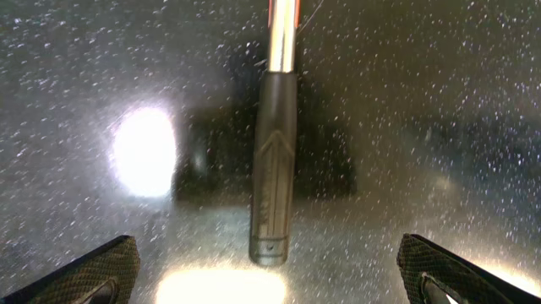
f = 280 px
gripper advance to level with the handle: 0.7 inches
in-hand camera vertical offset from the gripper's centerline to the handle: 0.5 inches up
